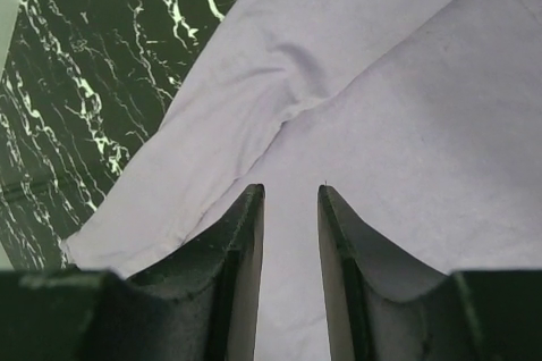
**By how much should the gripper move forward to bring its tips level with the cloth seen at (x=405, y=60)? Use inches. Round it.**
Around 5 inches to go.

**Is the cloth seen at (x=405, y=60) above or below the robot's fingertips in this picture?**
The cloth seen at (x=405, y=60) appears above the robot's fingertips in the picture.

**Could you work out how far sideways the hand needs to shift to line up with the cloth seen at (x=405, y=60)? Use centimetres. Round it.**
Around 7 centimetres right.

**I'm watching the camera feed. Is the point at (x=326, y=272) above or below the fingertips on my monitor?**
The point at (x=326, y=272) appears below the fingertips in the photo.

